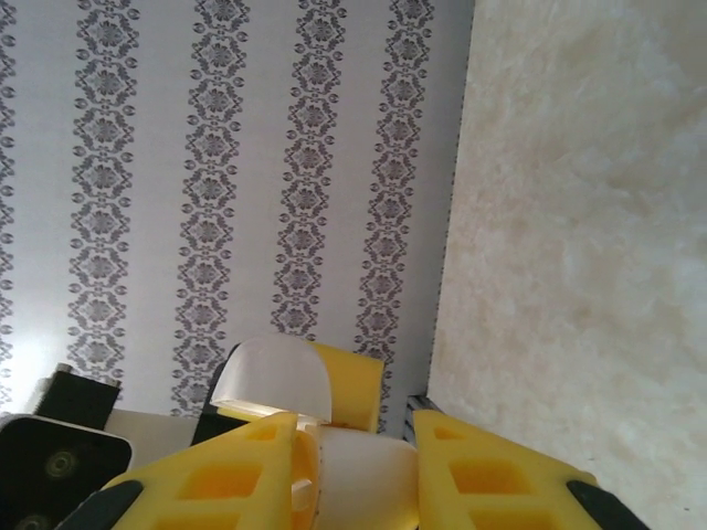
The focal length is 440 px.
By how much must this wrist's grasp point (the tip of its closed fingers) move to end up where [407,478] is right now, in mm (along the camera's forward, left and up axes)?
(-10, -10, -5)

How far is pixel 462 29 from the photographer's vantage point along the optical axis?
669 millimetres

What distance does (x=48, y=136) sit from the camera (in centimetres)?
54.6

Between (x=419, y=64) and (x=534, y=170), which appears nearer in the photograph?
(x=534, y=170)

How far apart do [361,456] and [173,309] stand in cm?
59.3

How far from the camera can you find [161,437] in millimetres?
167

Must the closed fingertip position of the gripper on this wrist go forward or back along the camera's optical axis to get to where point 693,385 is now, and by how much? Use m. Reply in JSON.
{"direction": "forward", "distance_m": 0.191}

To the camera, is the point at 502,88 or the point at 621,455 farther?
the point at 502,88

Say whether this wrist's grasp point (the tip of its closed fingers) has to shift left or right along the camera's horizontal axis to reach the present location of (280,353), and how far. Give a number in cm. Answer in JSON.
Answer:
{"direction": "left", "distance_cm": 1.8}

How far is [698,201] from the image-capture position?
0.29m

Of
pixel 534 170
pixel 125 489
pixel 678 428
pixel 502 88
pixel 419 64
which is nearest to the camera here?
pixel 125 489

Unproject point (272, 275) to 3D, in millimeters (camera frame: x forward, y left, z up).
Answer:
(647, 121, -9)

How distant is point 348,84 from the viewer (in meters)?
0.64

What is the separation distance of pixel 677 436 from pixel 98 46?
0.72 meters

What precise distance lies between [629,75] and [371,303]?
44.9 centimetres

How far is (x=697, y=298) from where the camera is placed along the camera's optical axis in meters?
0.29

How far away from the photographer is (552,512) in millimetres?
57

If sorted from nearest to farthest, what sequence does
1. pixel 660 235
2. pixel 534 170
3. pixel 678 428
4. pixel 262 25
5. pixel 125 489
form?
pixel 125 489 < pixel 678 428 < pixel 660 235 < pixel 534 170 < pixel 262 25

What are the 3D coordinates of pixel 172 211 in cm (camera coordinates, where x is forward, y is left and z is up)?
(59.9, 25.0, 8.1)

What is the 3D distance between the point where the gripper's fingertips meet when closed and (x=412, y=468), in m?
0.01

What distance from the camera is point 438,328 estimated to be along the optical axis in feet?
2.12

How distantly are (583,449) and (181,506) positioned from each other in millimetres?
398

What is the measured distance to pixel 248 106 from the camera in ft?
1.99

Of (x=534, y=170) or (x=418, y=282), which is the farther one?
(x=418, y=282)

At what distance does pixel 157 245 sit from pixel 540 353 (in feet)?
1.65

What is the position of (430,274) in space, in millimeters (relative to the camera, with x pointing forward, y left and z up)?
(711, -125, -8)

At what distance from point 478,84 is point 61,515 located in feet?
1.99
